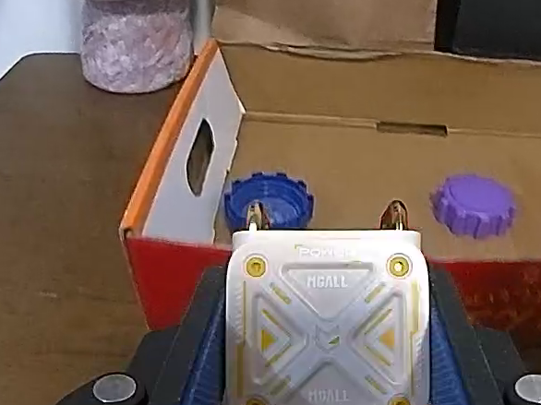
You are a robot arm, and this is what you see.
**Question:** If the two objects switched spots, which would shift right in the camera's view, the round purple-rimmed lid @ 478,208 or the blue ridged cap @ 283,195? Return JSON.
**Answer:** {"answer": "the blue ridged cap"}

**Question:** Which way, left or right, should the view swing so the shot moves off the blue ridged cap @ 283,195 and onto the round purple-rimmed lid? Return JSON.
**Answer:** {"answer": "right"}

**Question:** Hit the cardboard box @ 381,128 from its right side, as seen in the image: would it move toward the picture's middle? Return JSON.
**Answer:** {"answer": "yes"}

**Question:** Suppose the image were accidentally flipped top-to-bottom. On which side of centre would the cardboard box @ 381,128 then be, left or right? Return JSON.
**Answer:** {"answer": "right"}

